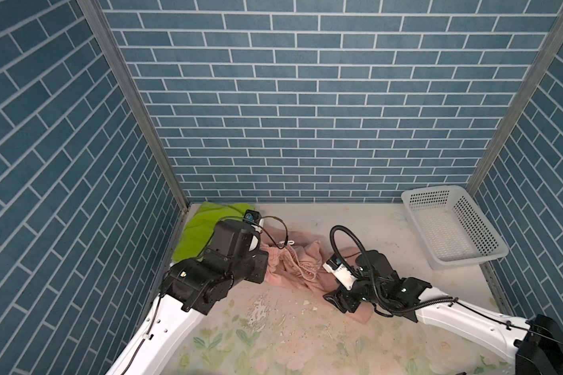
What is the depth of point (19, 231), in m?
0.562
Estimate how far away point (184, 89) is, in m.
0.918
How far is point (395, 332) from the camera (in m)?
0.895
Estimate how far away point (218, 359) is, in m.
0.844
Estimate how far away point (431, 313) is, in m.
0.553
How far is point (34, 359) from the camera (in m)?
0.596
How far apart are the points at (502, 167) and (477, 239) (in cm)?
26.5
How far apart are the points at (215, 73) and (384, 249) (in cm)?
80.3
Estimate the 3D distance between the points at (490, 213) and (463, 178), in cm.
17.6
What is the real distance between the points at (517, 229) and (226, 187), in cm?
108.1
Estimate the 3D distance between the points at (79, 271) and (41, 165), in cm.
25.3
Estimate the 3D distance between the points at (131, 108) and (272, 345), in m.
0.862
